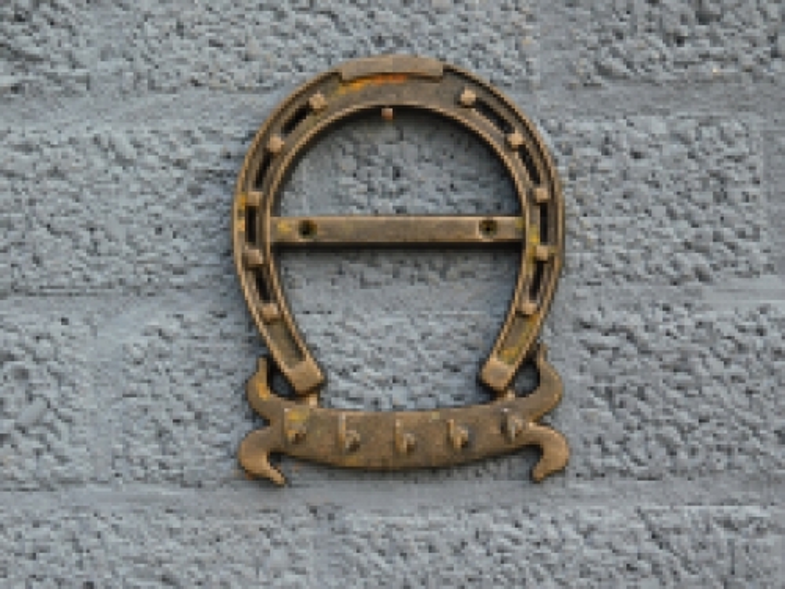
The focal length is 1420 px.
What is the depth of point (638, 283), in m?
0.605
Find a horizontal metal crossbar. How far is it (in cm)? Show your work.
Location: (396, 231)
Edges: (273, 231), (522, 228)
Span in pixels = √((522 - 273)² + (231 - 228)²) = 249 px
Physical span ≈ 10.5 cm
Distance = focal length × physical span / span in pixels = 1420 × 10.5 / 249 = 59.9 cm
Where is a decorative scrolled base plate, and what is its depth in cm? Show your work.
Location: (402, 431)
Edges: (242, 443), (559, 434)
Span in pixels = √((559 - 242)² + (443 - 434)²) = 317 px
Physical span ≈ 13.3 cm
Distance = focal length × physical span / span in pixels = 1420 × 13.3 / 317 = 59.6 cm
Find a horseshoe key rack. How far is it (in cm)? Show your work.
Location: (358, 231)
Edges: (393, 55), (405, 467)
Span in pixels = √((405 - 393)² + (467 - 55)²) = 412 px
Physical span ≈ 17.4 cm
Distance = focal length × physical span / span in pixels = 1420 × 17.4 / 412 = 60.0 cm
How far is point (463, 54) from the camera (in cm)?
61.4
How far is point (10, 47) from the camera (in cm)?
62.4
